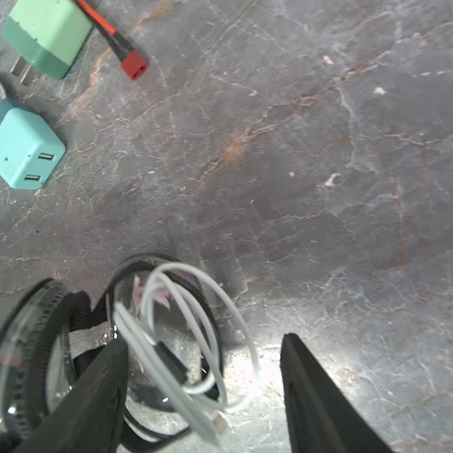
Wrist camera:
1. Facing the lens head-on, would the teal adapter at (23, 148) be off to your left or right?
right
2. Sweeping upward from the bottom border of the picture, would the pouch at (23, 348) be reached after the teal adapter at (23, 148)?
no
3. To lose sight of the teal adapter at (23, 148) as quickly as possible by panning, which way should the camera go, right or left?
right
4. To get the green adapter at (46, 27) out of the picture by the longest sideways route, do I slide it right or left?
right
